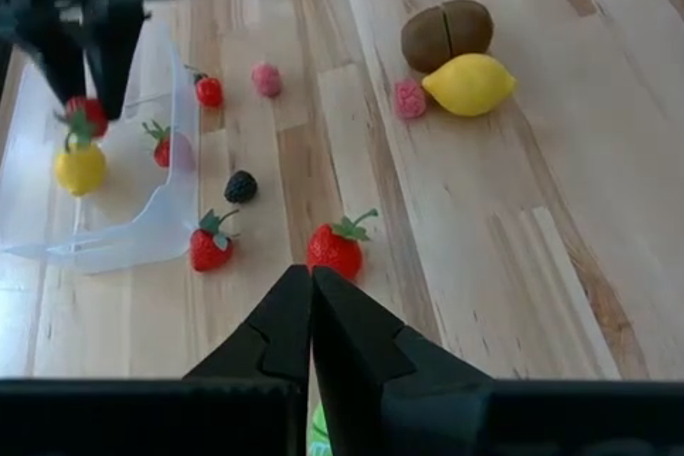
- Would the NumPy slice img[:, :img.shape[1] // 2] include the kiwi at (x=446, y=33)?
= no
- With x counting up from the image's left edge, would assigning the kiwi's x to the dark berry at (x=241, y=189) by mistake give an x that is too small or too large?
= too large
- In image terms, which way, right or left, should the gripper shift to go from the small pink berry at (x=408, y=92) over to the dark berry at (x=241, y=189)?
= left
